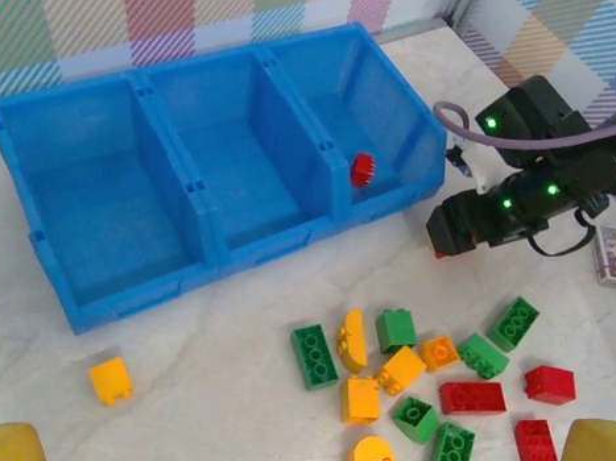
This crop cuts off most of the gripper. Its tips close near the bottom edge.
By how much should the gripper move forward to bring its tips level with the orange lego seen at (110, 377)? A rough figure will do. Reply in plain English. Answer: The approach depth from the fingertips to the orange lego seen at (110, 377) is about 32 cm.
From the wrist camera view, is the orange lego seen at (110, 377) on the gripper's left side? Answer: yep
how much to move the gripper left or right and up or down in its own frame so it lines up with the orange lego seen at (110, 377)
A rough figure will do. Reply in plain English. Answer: To center the orange lego seen at (110, 377) on the tool axis, the gripper moves 18 cm to the left and 25 cm down.
